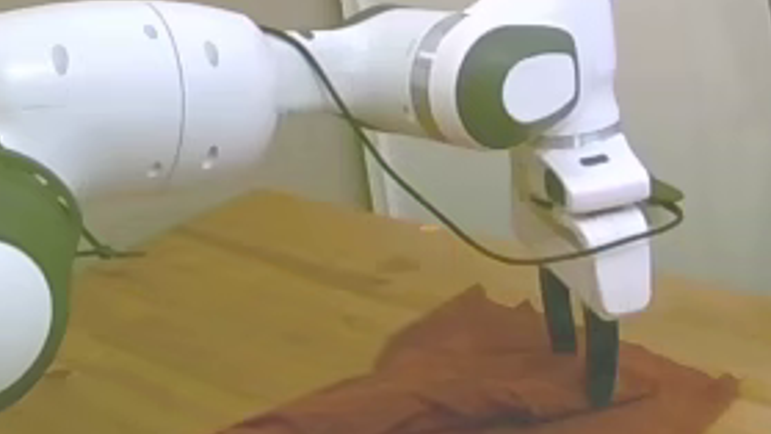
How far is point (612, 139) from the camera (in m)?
0.803
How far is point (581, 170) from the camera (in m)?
0.773
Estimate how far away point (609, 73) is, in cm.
79.8
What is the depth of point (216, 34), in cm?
57.4
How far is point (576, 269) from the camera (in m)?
0.803
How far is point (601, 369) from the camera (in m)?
0.822
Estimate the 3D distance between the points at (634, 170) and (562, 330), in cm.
20.3
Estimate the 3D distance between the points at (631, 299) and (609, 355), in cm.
8.1
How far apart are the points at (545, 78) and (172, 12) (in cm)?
27.3
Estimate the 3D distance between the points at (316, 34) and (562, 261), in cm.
26.0
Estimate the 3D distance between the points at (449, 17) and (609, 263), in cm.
20.5
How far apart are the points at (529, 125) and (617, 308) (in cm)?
14.9
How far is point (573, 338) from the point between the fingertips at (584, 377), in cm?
4.1
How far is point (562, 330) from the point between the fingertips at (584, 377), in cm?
4.5
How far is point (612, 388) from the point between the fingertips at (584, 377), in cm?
4.9
